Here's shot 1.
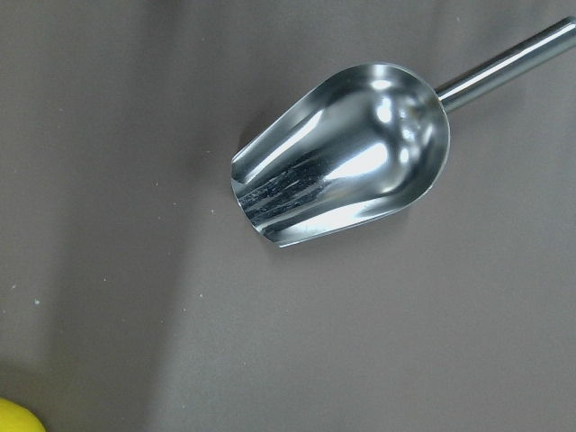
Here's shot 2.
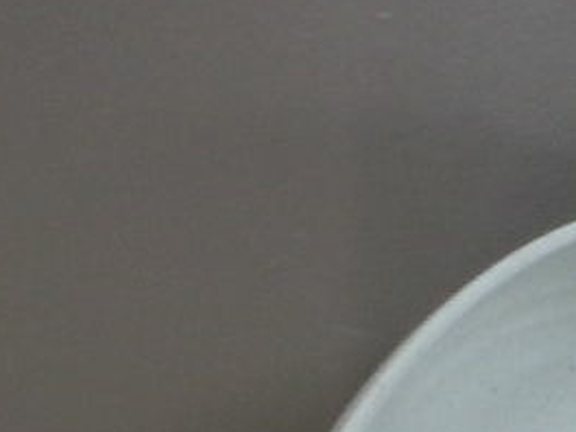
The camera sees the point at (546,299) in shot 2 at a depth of 204 mm.
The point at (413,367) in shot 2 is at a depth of 189 mm.
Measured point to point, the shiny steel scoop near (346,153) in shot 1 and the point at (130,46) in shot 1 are 166 mm apart.
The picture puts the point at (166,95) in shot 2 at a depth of 247 mm.
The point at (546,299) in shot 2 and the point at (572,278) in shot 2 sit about 7 mm from each other.
